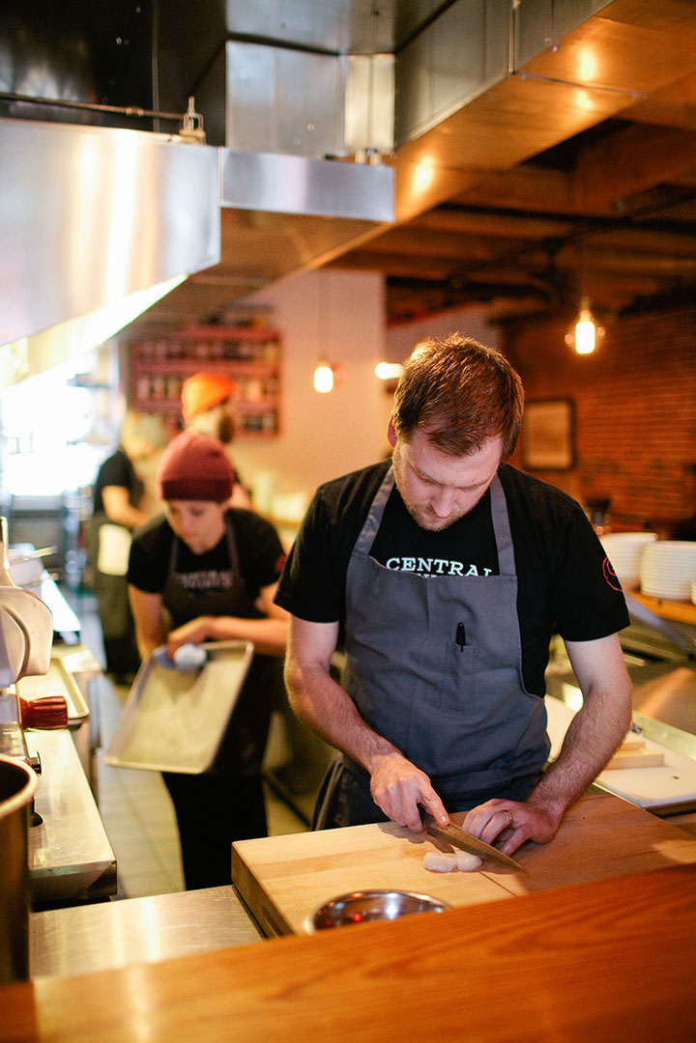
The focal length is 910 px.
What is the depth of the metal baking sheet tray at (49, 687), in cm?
227.5
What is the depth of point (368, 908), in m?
1.186
